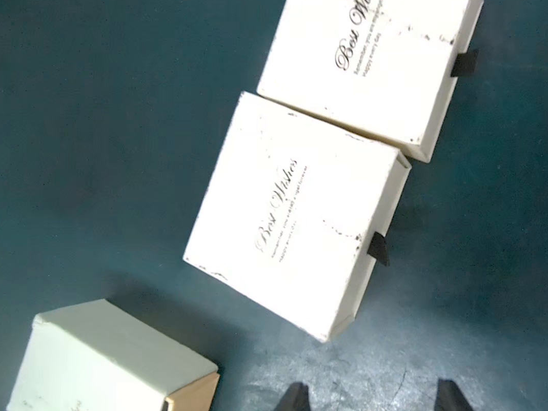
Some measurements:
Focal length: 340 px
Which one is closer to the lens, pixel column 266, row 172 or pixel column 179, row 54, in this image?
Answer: pixel column 266, row 172
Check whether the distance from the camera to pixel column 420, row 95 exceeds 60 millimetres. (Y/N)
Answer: Y
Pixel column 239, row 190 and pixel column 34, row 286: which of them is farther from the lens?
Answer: pixel column 34, row 286
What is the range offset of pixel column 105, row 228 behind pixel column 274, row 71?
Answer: 93 millimetres
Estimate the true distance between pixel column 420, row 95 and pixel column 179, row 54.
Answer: 164 millimetres
